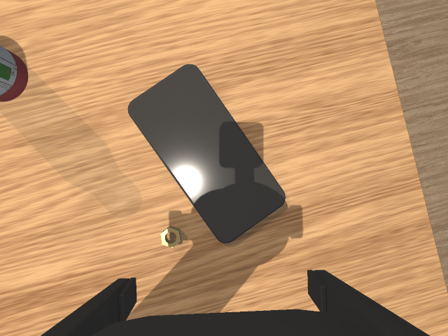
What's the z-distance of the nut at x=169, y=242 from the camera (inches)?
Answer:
10.0 inches
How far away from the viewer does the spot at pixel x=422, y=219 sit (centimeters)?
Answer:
27.2 centimeters
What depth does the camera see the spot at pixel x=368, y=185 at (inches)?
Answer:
10.6 inches
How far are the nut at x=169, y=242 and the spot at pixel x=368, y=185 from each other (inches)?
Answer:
7.5 inches
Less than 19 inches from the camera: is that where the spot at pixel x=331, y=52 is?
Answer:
yes
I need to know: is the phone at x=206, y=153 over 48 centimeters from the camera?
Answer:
no
